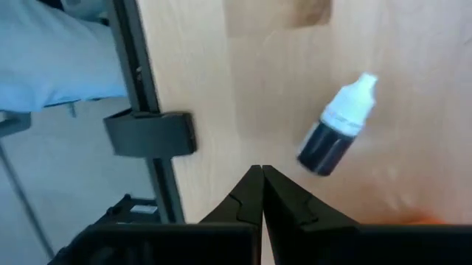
true width of the small bottle located at x=333, y=132 ... 1.7 cm
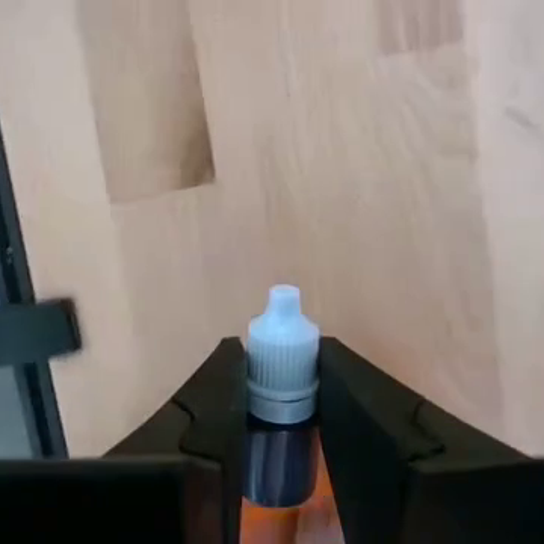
true width of the white-capped dropper bottle ... 1.3 cm
